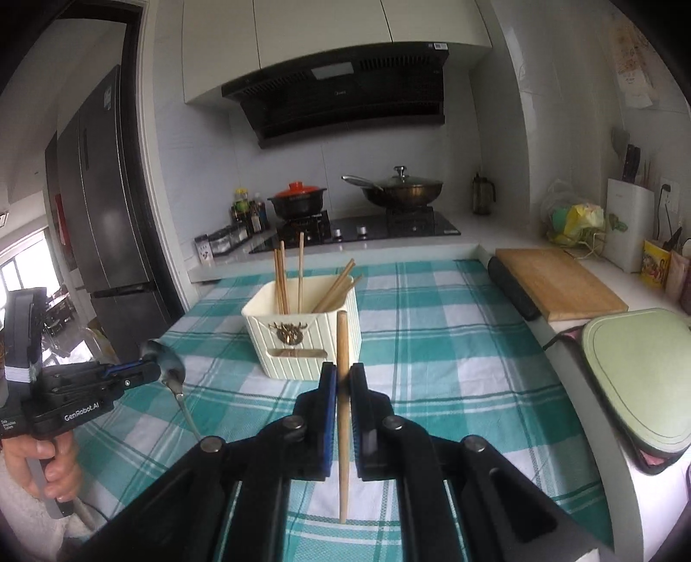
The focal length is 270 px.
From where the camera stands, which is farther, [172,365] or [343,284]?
[343,284]

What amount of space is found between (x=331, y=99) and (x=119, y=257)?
1.185 m

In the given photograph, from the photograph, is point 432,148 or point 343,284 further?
point 432,148

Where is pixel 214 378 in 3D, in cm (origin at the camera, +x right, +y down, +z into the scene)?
(-23.4, 14.8, 43.7)

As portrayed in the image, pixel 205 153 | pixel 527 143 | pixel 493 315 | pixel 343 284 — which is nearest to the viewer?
pixel 343 284

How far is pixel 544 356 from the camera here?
0.343m

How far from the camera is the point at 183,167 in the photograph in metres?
0.850

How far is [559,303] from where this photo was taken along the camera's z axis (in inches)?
13.14

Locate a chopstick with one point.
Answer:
(343, 402)

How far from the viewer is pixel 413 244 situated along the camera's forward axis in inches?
29.77

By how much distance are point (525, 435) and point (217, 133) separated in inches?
60.50

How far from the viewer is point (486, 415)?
28.9 centimetres

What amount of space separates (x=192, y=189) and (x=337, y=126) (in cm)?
69.7

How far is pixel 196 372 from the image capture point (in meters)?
0.456

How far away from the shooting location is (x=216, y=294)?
0.801m

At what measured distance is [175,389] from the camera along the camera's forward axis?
206mm

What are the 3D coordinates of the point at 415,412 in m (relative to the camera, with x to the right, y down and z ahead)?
(0.100, 0.152, 0.324)

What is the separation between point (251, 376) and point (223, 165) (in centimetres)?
115.7
